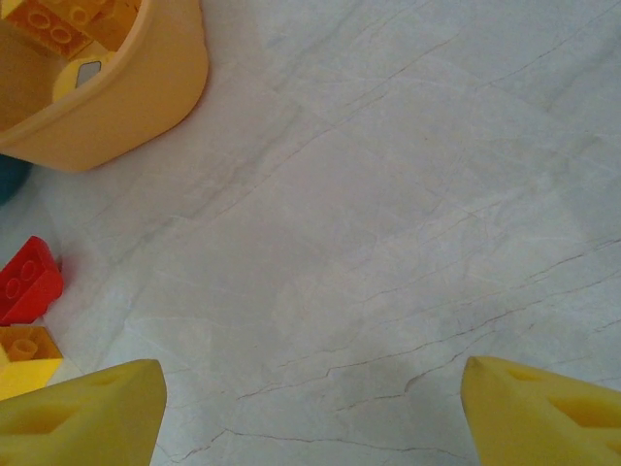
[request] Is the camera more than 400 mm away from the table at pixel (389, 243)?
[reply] no
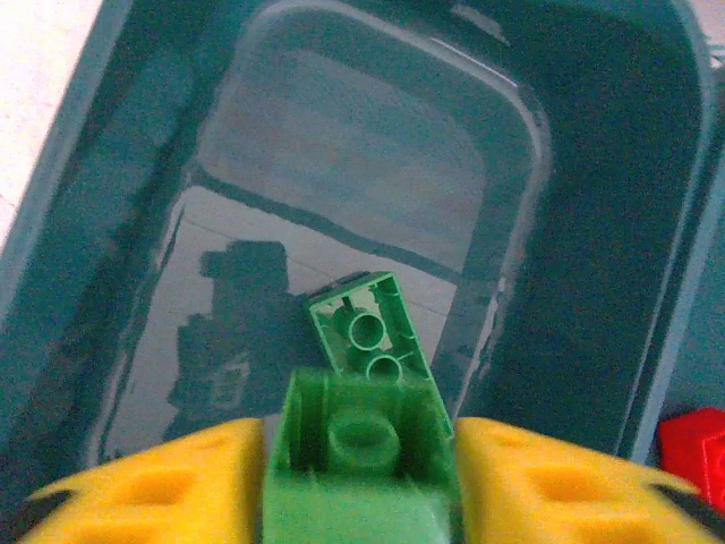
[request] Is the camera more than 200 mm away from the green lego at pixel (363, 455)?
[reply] no
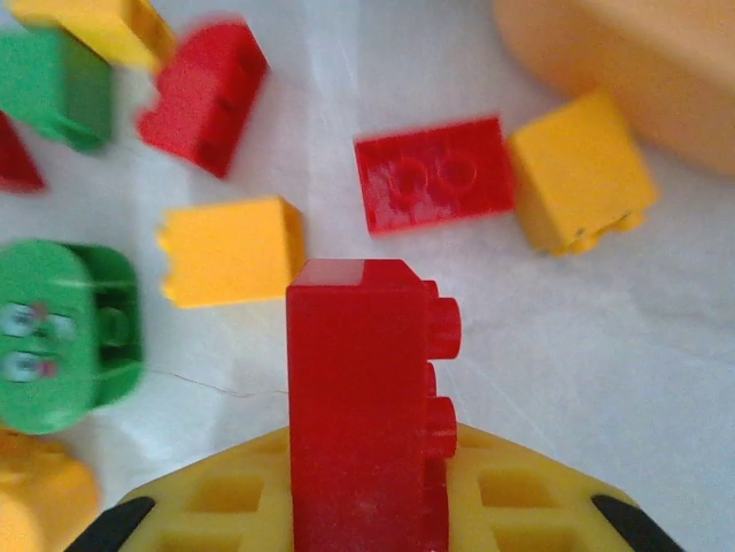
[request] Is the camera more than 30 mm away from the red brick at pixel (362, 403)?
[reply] yes
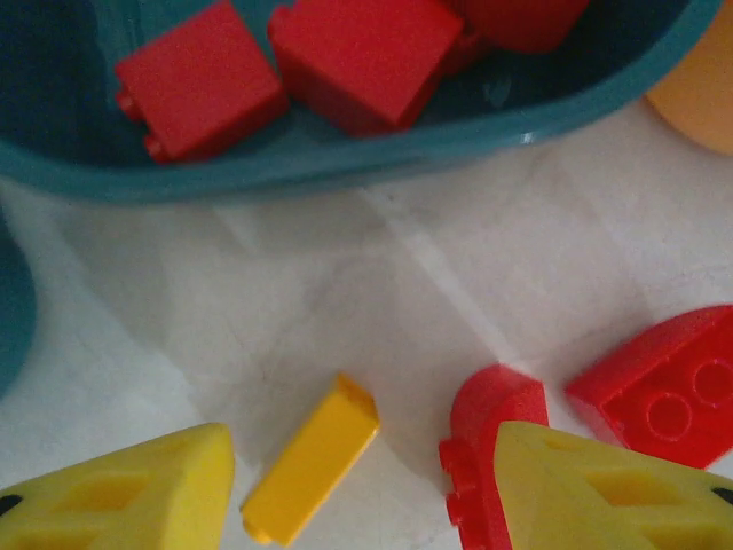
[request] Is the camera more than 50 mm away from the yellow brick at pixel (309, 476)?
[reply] yes
